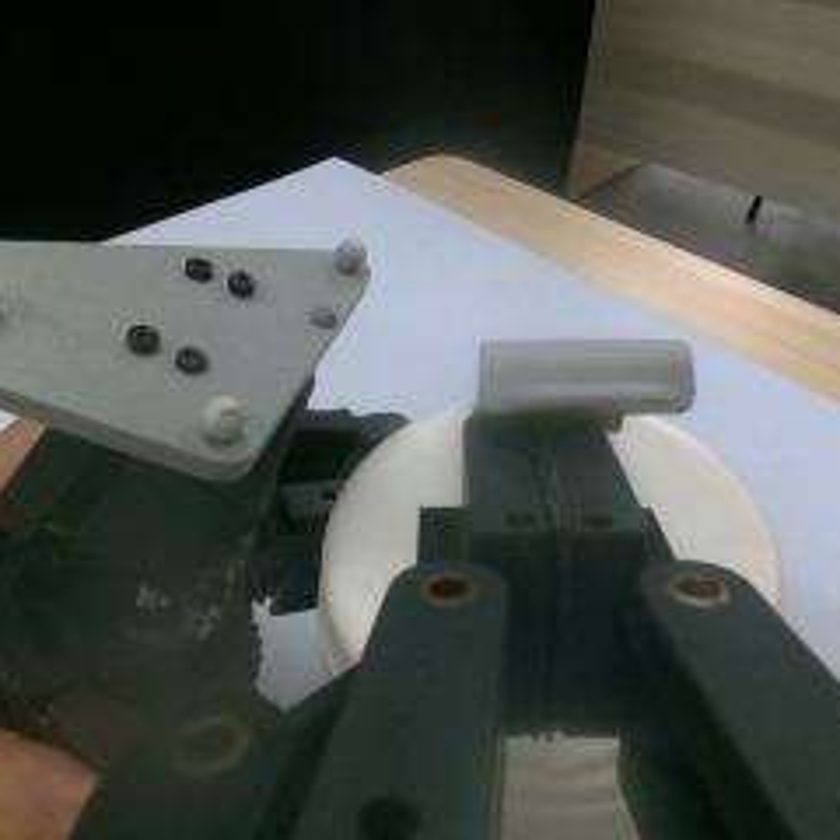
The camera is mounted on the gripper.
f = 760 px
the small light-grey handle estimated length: 3 cm.
